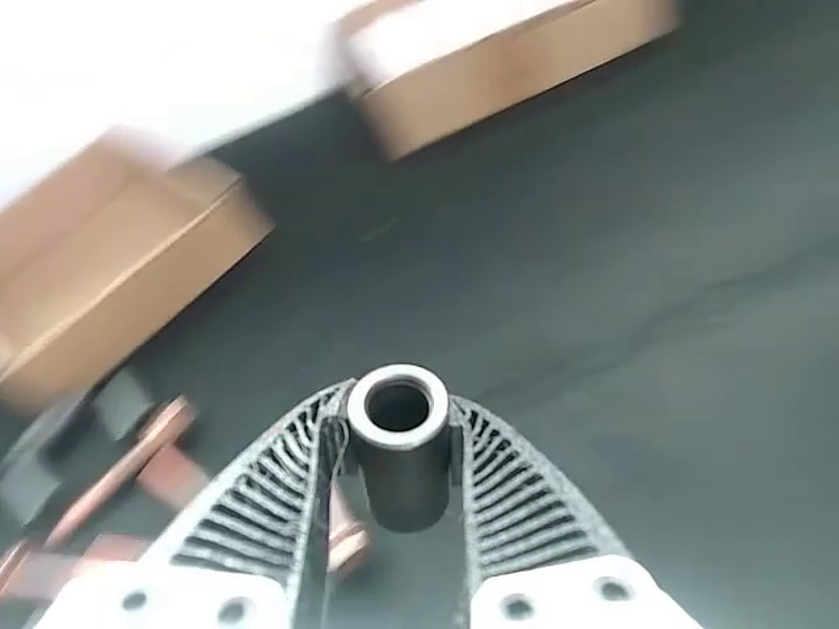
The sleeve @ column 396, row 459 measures 2.0 centimetres across.
